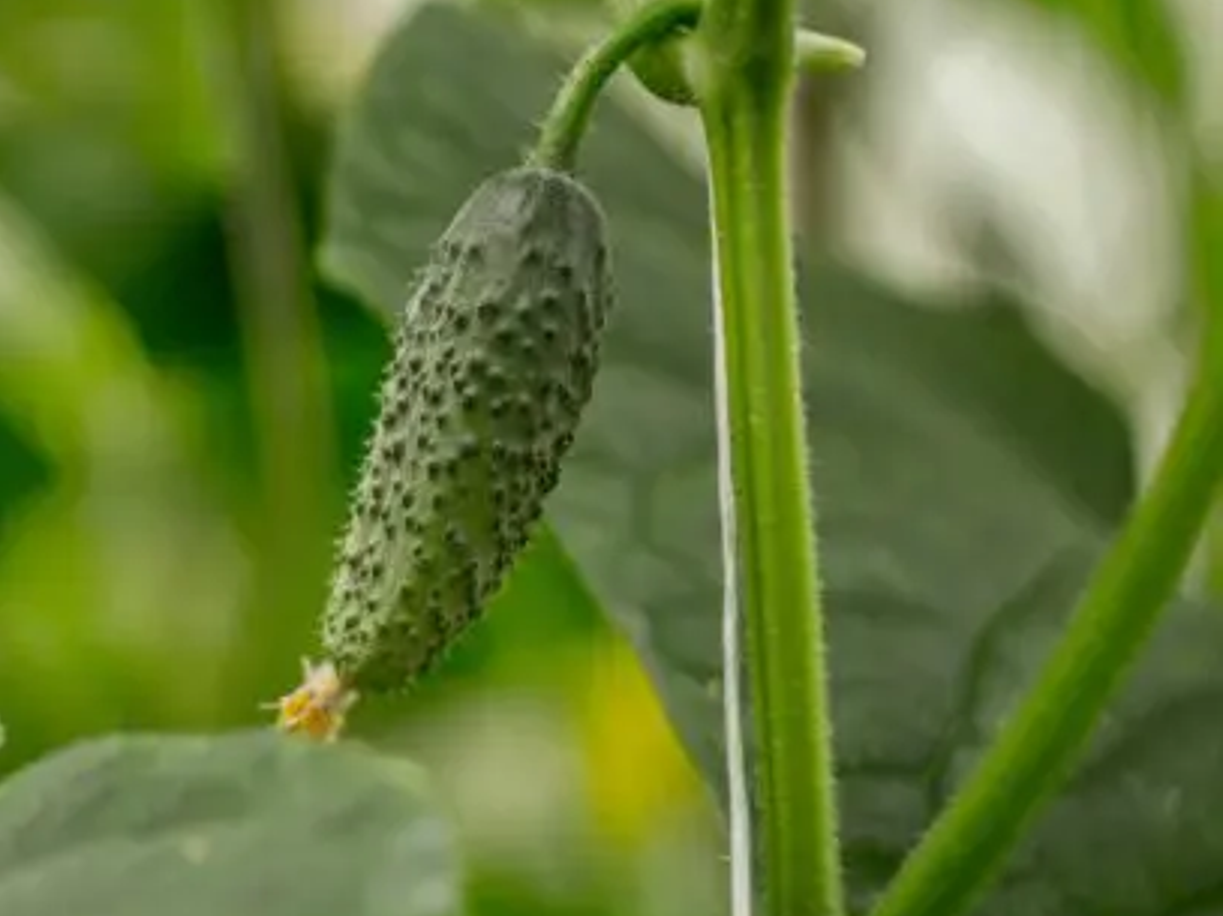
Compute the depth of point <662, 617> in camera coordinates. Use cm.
51.0 cm.
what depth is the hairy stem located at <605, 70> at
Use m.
0.435 m.
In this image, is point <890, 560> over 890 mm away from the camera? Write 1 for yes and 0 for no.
0
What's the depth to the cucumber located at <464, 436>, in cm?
43.1 cm.
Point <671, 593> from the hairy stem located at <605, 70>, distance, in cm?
9.8 cm.
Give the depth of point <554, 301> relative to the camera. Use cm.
43.4 cm.
